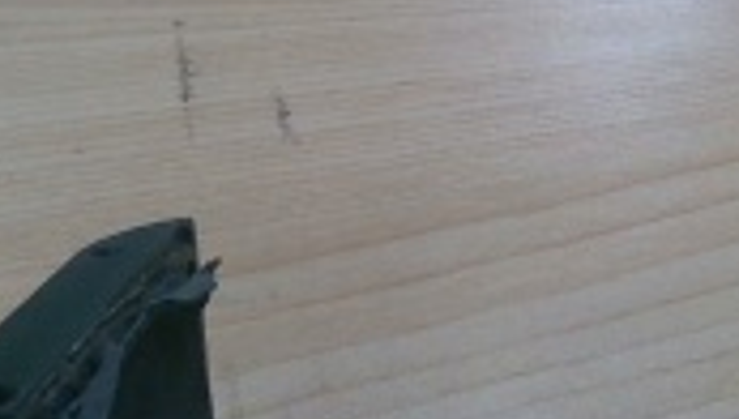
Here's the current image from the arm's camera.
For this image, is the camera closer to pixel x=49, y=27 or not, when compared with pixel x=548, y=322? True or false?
false
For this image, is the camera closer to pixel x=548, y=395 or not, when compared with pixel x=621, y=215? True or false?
true
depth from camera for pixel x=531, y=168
0.206 m
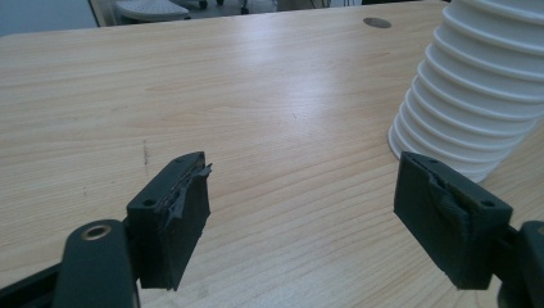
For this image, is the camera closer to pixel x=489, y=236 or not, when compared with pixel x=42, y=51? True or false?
true
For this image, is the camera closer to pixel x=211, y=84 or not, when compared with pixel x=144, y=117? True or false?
false
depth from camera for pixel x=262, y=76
0.328 m
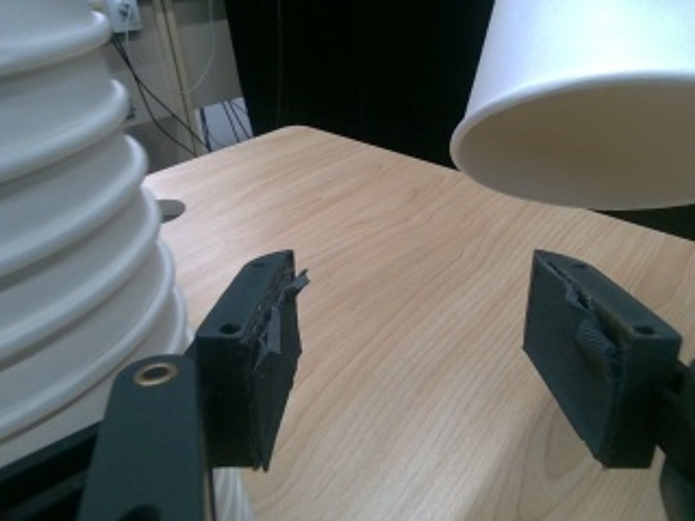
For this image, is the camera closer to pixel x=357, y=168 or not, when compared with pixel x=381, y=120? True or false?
true
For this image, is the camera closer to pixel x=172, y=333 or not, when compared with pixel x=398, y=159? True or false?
true
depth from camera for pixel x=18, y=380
0.082 m
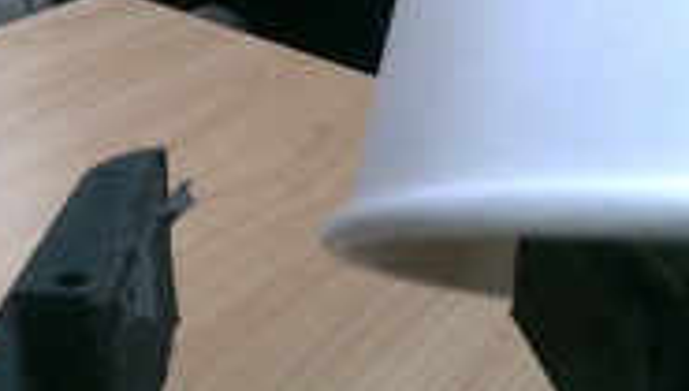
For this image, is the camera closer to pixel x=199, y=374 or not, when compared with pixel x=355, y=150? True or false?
true
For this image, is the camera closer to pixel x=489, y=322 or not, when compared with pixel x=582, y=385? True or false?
false
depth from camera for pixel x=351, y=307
0.308 m
